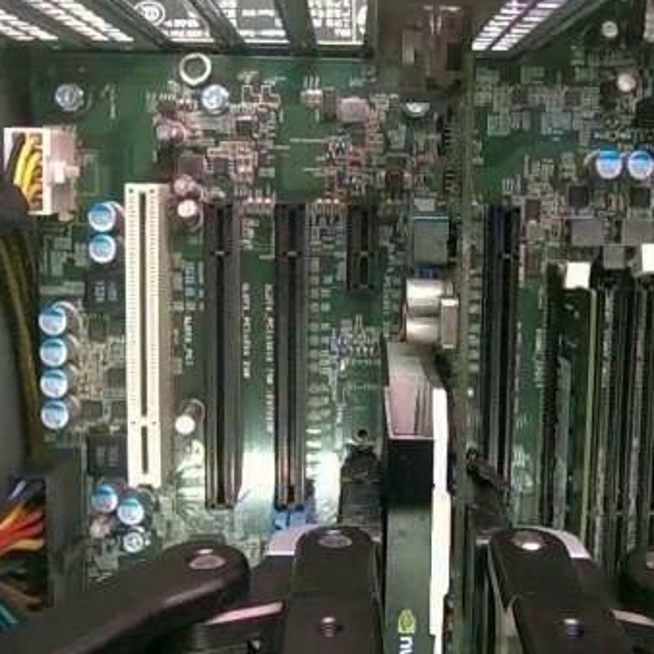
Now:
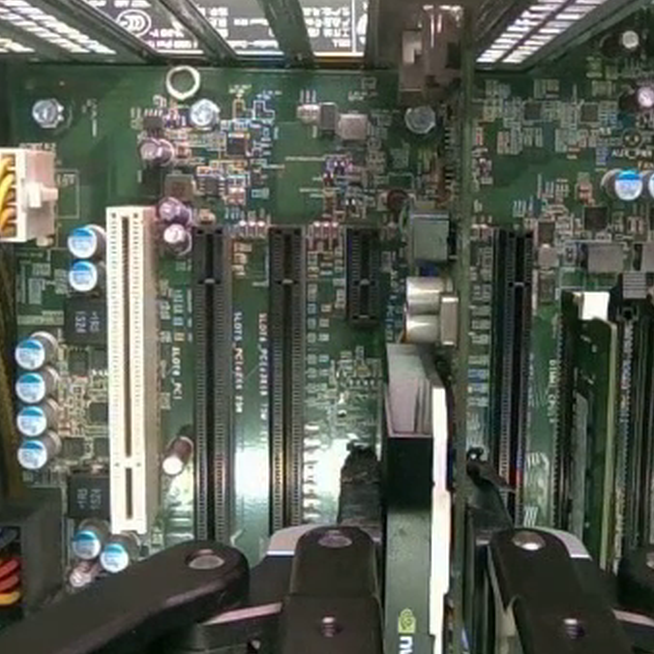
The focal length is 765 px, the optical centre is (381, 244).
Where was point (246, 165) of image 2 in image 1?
[254, 146]
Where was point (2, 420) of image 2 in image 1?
[26, 384]
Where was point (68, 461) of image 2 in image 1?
[87, 422]
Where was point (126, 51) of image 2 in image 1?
[143, 39]
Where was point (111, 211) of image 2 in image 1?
[129, 187]
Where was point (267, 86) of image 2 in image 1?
[273, 72]
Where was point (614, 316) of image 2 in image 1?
[595, 285]
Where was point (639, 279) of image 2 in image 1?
[618, 251]
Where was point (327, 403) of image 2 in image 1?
[329, 368]
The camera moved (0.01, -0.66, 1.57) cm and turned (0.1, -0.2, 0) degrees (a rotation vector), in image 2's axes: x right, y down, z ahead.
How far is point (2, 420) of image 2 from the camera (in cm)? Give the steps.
Match in image 1: (26, 384)
Lens distortion: small
Without the rotation = (26, 384) rotated by (-0.1, 0.2, 0) degrees = (29, 385)
Parallax in y = 385 - 420 = -35 px
Pixels from centre = 385 - 244 = 141 px
Depth = (focal length · move down - pixels from centre · move ahead) / parallax = (765 · (-0.66) - 141 · 1.57) / (-35) = (-504.9 - 221.37) / (-35) = -726.27 / (-35) = 20.8 cm
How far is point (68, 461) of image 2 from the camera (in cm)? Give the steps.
Match in image 1: (87, 422)
Lens distortion: small
Without the rotation = (87, 422) rotated by (-0.1, 0.2, 0) degrees = (90, 423)
Parallax in y = 423 - 461 = -38 px
Pixels from centre = 423 - 244 = 179 px
Depth = (focal length · move down - pixels from centre · move ahead) / parallax = (765 · (-0.66) - 179 · 1.57) / (-38) = (-504.9 - 281.03) / (-38) = -785.93 / (-38) = 20.7 cm
